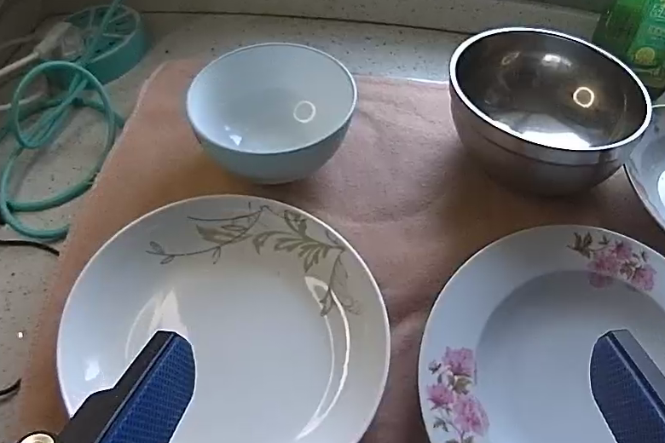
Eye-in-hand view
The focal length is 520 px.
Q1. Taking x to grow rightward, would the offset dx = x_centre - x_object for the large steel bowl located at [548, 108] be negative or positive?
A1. negative

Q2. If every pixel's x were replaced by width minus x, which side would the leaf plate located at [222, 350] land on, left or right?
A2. right

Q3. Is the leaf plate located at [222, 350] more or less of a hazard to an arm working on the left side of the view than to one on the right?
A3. more

